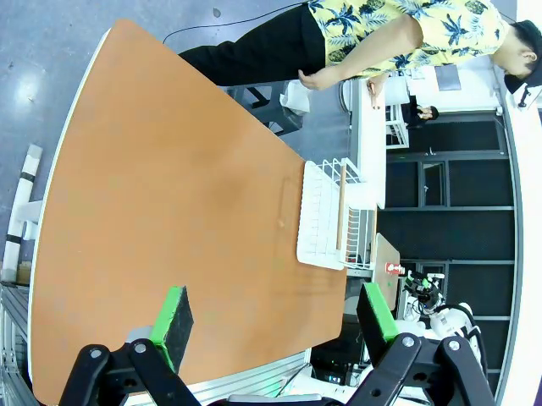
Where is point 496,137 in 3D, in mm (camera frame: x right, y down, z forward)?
(3012, -936, 3238)

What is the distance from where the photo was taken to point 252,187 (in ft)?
2.290

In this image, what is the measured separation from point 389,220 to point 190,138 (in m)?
3.762

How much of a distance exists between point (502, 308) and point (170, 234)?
3.912 metres

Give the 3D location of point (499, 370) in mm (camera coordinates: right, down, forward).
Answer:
(2753, 1961, 2571)

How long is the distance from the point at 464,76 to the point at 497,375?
403.4 cm

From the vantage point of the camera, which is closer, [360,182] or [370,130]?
[360,182]

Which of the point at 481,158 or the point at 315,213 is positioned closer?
the point at 315,213

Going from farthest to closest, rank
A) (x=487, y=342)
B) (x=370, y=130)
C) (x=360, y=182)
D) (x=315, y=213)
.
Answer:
(x=487, y=342) → (x=370, y=130) → (x=360, y=182) → (x=315, y=213)

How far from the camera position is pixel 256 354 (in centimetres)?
69.1

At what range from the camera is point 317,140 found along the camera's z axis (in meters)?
2.748

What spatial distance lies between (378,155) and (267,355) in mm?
1226

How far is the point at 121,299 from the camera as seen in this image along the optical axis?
40.1cm

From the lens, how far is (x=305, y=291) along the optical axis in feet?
3.047

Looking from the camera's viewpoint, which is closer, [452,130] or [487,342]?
[487,342]

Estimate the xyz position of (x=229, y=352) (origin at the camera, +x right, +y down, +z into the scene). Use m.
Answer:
(-0.090, 0.312, 0.607)

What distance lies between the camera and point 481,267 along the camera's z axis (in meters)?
3.066

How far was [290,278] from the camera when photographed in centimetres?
84.5

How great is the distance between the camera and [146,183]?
0.450 metres

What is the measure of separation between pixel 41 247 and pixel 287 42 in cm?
82.6

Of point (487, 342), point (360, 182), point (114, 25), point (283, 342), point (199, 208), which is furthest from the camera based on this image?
point (487, 342)

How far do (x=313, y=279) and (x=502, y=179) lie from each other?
11.707ft

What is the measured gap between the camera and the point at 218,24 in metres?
1.728
